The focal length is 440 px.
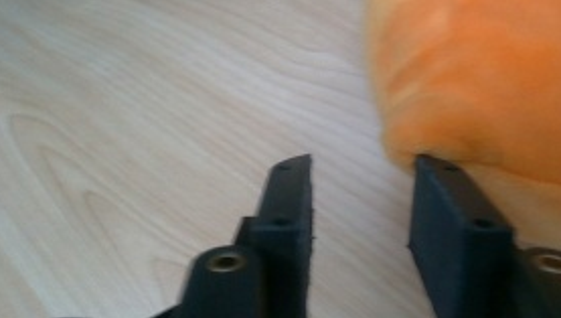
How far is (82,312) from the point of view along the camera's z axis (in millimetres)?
197

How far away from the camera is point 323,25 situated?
0.24 m

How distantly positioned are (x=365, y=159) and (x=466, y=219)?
0.12 meters

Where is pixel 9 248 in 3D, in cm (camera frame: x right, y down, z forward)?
(-13.3, 4.4, 22.8)

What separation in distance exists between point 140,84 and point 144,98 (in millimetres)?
12

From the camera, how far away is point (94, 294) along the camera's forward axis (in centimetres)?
19.9

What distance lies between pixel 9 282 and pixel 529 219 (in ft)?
0.74

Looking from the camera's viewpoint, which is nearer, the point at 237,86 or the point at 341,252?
the point at 341,252

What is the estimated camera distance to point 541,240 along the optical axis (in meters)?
0.14

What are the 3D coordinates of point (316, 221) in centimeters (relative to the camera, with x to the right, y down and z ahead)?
(1.6, 2.6, 18.3)

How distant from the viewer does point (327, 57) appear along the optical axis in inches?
8.88

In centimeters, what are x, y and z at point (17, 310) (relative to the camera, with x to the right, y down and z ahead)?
(-11.9, 6.9, 20.8)

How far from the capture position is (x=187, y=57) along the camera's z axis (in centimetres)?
25.6

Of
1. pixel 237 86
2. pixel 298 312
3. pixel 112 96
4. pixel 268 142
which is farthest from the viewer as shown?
pixel 112 96

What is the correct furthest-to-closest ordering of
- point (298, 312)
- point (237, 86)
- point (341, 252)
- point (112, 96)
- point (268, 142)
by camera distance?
point (112, 96), point (237, 86), point (268, 142), point (341, 252), point (298, 312)

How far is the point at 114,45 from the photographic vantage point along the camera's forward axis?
11.04 inches

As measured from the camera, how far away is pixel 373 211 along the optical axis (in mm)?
178

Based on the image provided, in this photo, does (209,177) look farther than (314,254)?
Yes

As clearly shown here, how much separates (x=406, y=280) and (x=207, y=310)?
11.7 centimetres

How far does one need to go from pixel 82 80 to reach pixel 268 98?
12.3 centimetres

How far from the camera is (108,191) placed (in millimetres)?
226

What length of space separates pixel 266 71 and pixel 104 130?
94 mm

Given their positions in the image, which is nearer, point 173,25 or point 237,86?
point 237,86
